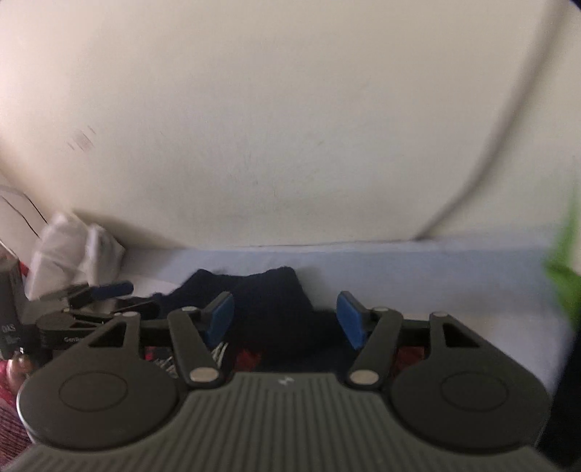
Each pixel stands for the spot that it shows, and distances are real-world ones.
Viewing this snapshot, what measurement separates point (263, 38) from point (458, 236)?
214 millimetres

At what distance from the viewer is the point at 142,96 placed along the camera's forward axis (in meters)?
0.168

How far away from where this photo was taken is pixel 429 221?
0.633ft

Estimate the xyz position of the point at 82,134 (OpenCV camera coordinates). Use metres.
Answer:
(-0.234, -0.118, 0.223)

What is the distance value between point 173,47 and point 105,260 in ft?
1.525

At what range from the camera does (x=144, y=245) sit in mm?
425

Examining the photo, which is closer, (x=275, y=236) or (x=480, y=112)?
(x=480, y=112)

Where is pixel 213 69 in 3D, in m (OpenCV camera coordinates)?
(-0.044, -0.104, 0.138)

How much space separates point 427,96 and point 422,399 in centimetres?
14.0

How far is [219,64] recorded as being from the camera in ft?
0.439

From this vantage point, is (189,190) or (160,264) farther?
(160,264)

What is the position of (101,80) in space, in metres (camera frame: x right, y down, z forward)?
(-0.159, -0.135, 0.158)

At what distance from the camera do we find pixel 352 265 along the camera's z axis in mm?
246

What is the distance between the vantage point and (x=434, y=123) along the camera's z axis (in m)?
0.126

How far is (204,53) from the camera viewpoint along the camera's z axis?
0.421 feet

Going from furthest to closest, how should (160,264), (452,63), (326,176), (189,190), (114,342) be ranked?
1. (160,264)
2. (189,190)
3. (326,176)
4. (452,63)
5. (114,342)

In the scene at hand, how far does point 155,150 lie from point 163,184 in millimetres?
50

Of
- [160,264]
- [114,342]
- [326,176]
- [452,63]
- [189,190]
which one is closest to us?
[114,342]

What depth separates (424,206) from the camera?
0.182 metres

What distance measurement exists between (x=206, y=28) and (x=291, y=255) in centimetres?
23.0

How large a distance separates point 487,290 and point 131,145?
0.353 metres

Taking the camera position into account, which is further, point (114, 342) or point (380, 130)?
point (380, 130)

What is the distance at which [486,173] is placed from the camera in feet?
0.444
